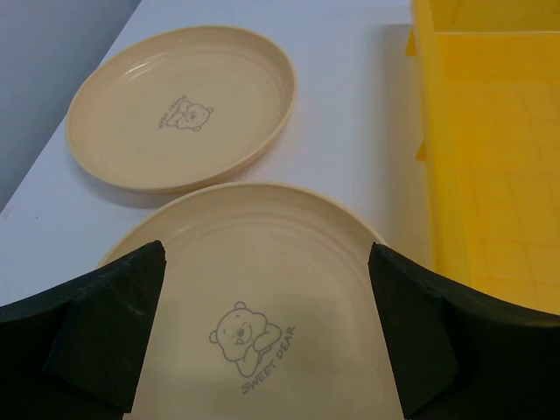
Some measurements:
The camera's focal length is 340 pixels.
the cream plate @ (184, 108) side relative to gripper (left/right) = Left.
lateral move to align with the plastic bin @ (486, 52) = 20.3 centimetres right.
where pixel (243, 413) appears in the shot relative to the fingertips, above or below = Below.
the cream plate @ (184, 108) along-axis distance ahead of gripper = 20.3 centimetres.
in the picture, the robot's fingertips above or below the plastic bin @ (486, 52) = Below.
